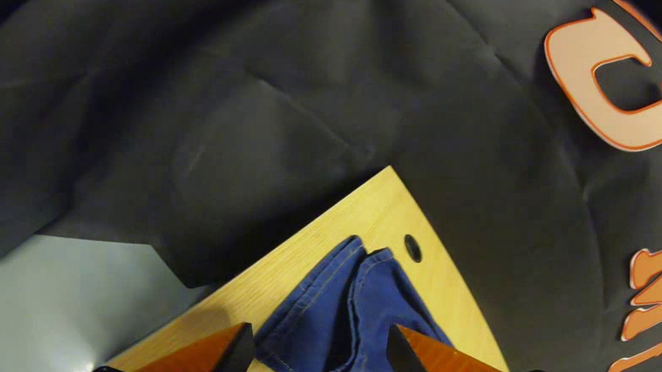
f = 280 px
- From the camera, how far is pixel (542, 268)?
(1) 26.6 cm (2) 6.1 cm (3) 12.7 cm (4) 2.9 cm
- (3)
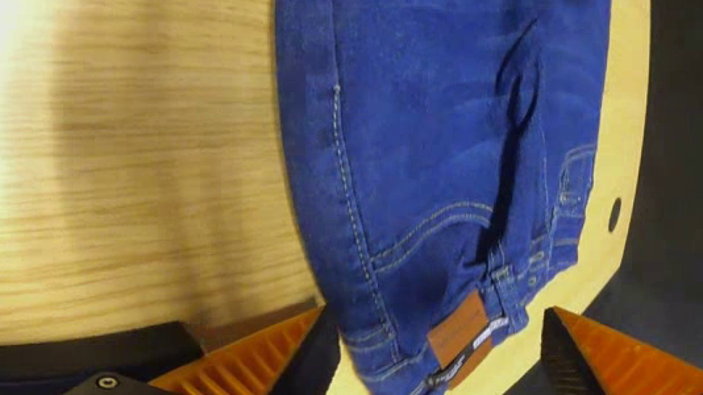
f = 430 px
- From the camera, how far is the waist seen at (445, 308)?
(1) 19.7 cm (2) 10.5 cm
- (1)
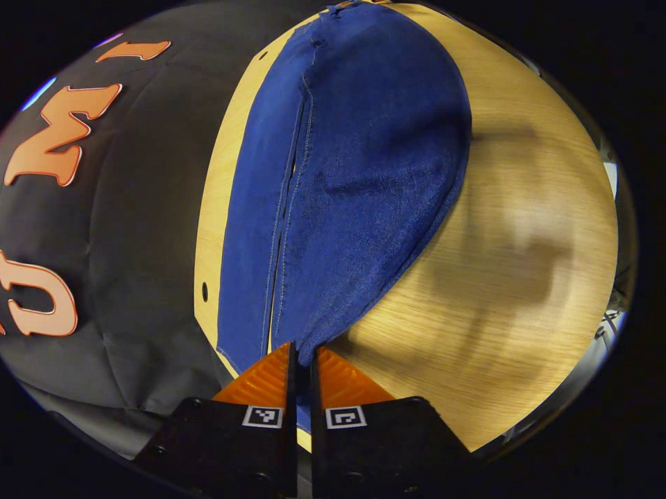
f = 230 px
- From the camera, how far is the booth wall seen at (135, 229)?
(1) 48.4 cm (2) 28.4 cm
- (1)
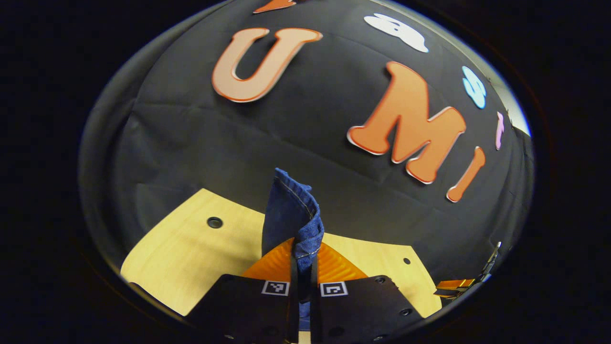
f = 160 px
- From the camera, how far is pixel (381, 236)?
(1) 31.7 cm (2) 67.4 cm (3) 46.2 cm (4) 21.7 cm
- (2)
